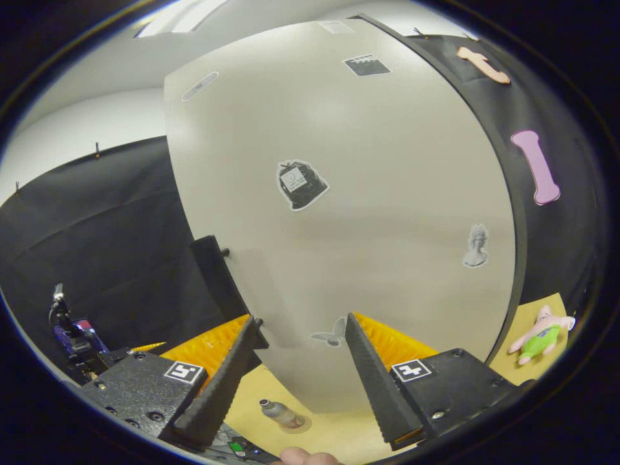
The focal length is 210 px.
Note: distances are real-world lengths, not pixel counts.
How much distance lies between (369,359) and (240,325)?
0.086 metres

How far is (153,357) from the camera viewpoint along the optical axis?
58 millimetres

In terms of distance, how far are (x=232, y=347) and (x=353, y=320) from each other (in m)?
0.083

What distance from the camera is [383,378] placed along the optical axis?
64mm

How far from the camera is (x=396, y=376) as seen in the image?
0.062 meters

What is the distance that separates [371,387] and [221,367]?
76 mm

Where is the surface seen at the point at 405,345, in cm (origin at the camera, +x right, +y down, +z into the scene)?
(5.4, 7.0, 9.0)

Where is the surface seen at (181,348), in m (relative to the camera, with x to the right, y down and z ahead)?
(-0.069, 0.072, 0.080)

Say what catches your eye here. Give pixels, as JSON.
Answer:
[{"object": "sticker-dotted door", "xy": [372, 213]}, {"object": "pink-and-green plush toy", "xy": [540, 336]}]

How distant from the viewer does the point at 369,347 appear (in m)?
0.095

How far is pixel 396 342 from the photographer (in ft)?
0.313

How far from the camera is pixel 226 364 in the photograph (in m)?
0.075

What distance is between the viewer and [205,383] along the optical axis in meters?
0.057

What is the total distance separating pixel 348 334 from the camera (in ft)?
0.452

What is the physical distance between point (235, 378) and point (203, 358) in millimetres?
21
